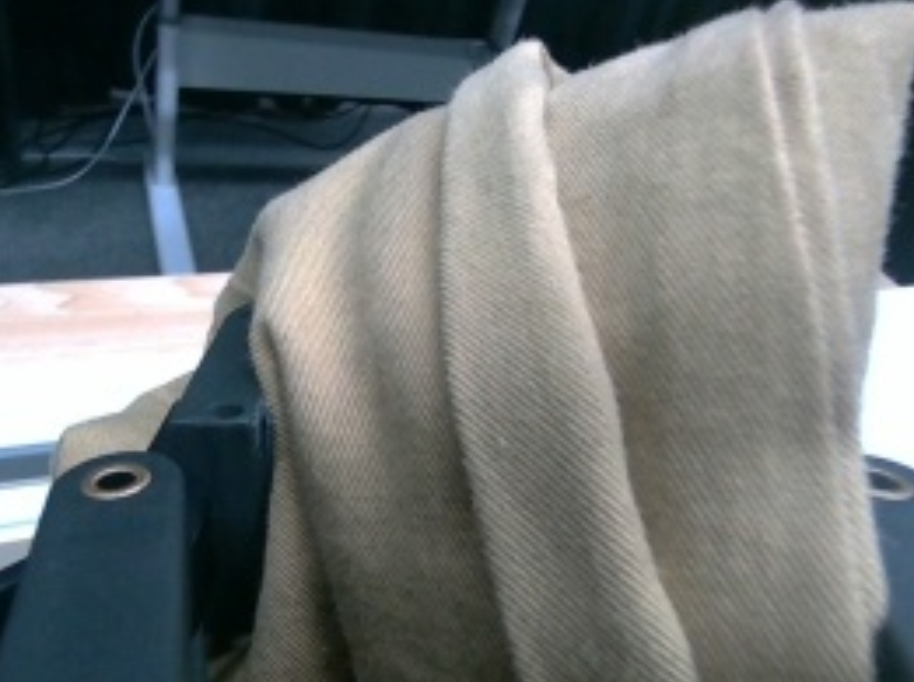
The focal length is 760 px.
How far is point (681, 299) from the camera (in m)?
0.065
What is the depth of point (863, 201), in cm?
6.4
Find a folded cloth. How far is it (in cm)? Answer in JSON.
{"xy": [583, 456], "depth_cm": 6.4}
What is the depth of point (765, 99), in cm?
6.4
